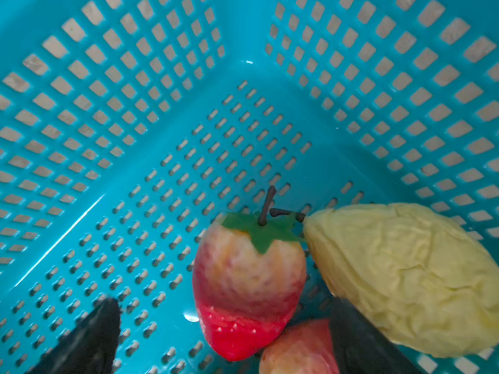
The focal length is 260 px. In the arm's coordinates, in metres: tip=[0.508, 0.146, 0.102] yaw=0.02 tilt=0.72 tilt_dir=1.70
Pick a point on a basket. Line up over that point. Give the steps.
Basket: at (60, 102)
Spot straight below the gripper: (227, 299)
Offset right in the picture ≈ -0.078 m
Offset up in the picture ≈ 0.086 m
Picture right, in the arm's axes = (cos(yaw), sin(yaw)) = (cos(0.02), sin(0.02)) = (1.000, 0.020)
Picture up, in the arm's axes = (-sin(yaw), cos(yaw)) = (-0.020, 1.000)
Move = offset right × picture right + offset up × picture up = -0.078 × (1.000, 0.020) + 0.086 × (-0.020, 1.000) = (-0.080, 0.084) m
Target = tip + move = (0.508, 0.146) + (-0.080, 0.084) = (0.428, 0.230) m
Length of the move = √((-0.080)² + 0.084²) = 0.116 m
Lined up already (within 0.02 m)? 0.116 ≥ 0.02, so no
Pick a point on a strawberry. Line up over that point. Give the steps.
Strawberry: at (247, 285)
Spot straight below the gripper: (227, 299)
Offset right in the picture ≈ 0.009 m
Offset up in the picture ≈ 0.006 m
Picture right, in the arm's axes = (cos(yaw), sin(yaw)) = (cos(0.02), sin(0.02)) = (1.000, 0.020)
Picture up, in the arm's axes = (-sin(yaw), cos(yaw)) = (-0.020, 1.000)
Move = offset right × picture right + offset up × picture up = 0.009 × (1.000, 0.020) + 0.006 × (-0.020, 1.000) = (0.009, 0.006) m
Target = tip + move = (0.508, 0.146) + (0.009, 0.006) = (0.517, 0.152) m
Length of the move = √(0.009² + 0.006²) = 0.011 m
Lined up already (within 0.02 m)? 0.011 < 0.02, so yes
